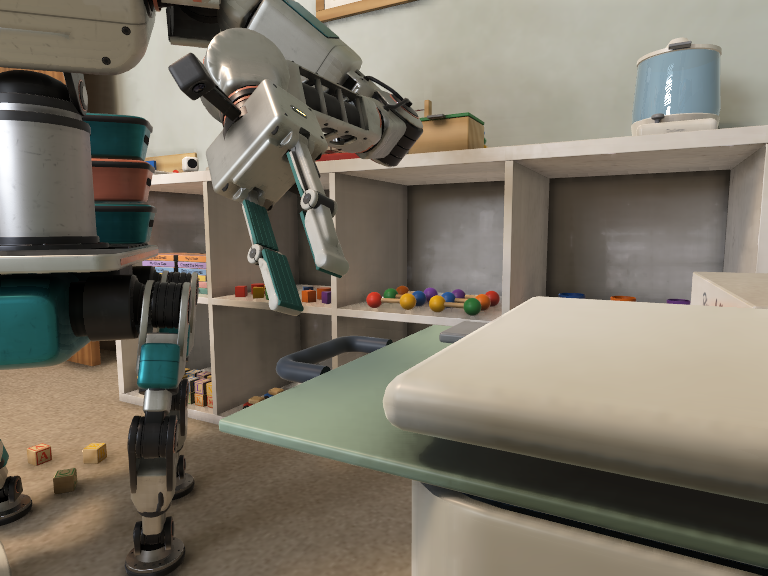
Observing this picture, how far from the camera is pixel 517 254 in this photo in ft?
3.635

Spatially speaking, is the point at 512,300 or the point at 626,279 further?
the point at 626,279

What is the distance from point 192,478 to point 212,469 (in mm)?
90

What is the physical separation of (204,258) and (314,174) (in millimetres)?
1248

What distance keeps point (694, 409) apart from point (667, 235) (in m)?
1.321

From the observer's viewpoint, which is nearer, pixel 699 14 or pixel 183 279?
pixel 183 279

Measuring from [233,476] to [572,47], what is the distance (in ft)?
4.697

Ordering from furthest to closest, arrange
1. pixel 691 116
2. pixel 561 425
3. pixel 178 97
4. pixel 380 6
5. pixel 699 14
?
pixel 178 97 > pixel 380 6 > pixel 699 14 > pixel 691 116 > pixel 561 425

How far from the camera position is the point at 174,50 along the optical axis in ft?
6.821

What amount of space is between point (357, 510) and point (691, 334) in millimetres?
955

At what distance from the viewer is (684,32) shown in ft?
4.122

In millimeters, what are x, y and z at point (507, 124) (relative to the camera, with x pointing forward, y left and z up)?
(1482, -365, 483)

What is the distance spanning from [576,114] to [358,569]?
124.4 cm

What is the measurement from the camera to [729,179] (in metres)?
1.212

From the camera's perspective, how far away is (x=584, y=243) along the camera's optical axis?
1.379 meters

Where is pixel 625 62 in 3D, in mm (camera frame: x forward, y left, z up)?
(1323, -637, 595)

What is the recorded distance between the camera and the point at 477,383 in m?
0.165

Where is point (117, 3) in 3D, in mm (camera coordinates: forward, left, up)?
(719, 382, 408)

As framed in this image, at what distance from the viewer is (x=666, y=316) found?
29.0 cm

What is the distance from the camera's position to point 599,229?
1358 millimetres

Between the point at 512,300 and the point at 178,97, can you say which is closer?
the point at 512,300

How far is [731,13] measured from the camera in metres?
1.209

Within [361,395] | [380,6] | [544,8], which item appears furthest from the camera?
[380,6]
